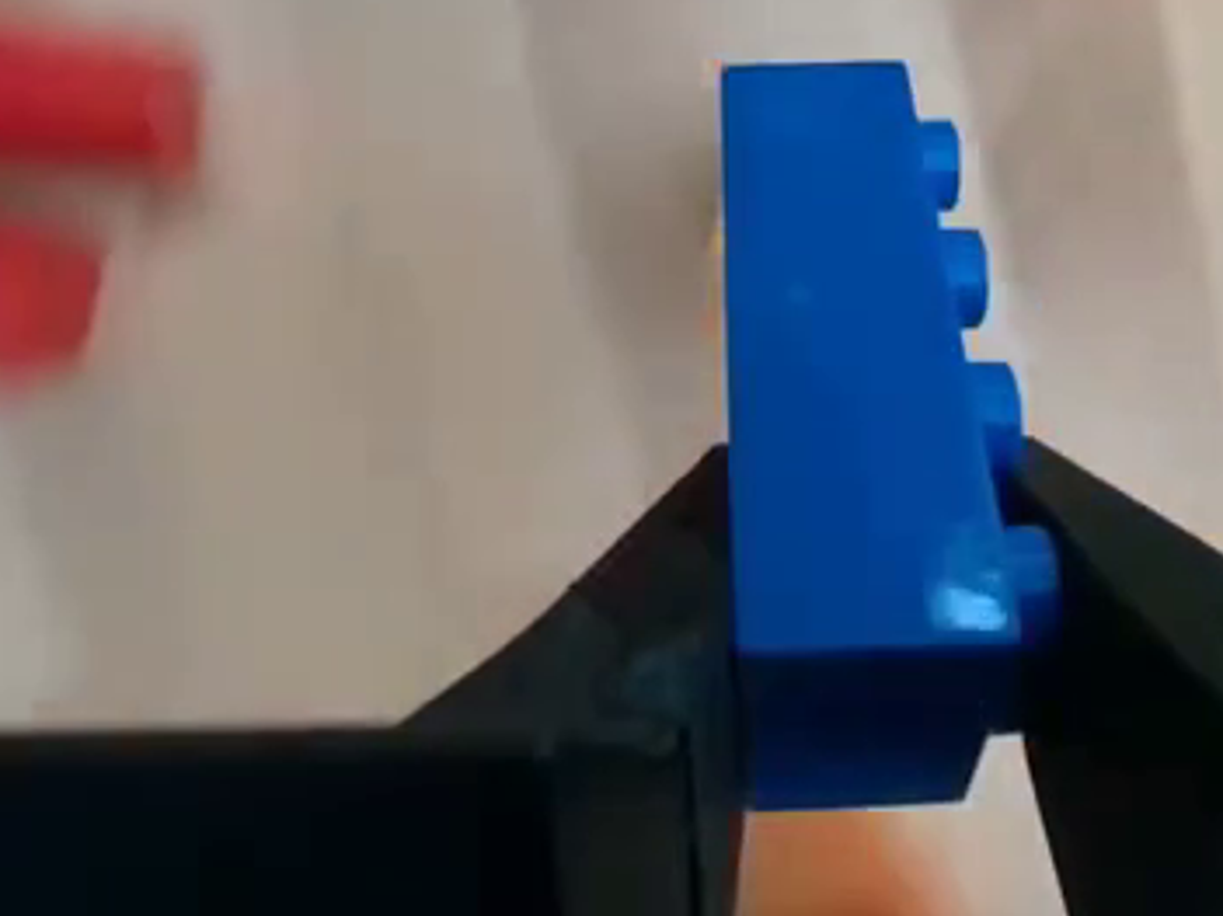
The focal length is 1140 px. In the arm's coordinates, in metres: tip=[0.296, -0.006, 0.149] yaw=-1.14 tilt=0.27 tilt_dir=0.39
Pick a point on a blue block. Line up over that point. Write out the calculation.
Blue block: pixel (855, 409)
Going straight down, the gripper lands at: (864, 518)
Offset right in the image ≈ -0.004 m
Offset up in the image ≈ 0.014 m
Image right, in the arm's axes = (cos(yaw), sin(yaw)) = (cos(-1.14), sin(-1.14)) = (0.418, -0.909)
Image up, in the arm's axes = (-sin(yaw), cos(yaw)) = (0.909, 0.418)
Move = offset right × image right + offset up × image up = -0.004 × (0.418, -0.909) + 0.014 × (0.909, 0.418) = (0.011, 0.009) m
Goal = tip + move = (0.296, -0.006) + (0.011, 0.009) = (0.307, 0.003) m
Length of the move = √(0.011² + 0.009²) = 0.014 m
Already lined up (within 0.02 m)? 0.014 < 0.02, so yes
